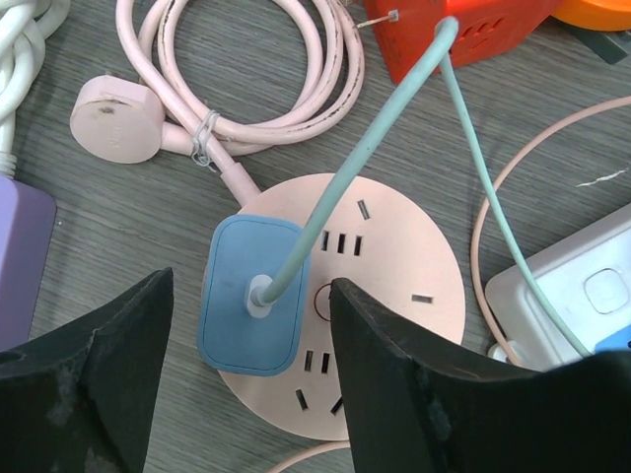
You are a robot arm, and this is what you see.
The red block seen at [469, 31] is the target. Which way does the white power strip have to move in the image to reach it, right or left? Left
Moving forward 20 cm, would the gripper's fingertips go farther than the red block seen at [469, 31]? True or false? True
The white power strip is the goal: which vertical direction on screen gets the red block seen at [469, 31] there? Down
